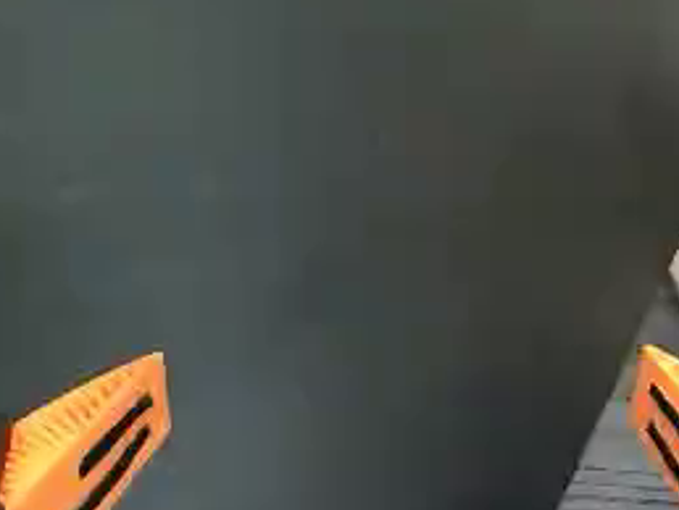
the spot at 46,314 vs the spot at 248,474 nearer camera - The spot at 46,314.
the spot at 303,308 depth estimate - 15.8 inches.
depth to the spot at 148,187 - 12.0 inches.
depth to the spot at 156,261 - 13.1 inches.
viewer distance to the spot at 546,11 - 13.4 inches.
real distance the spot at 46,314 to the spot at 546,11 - 12.2 inches.
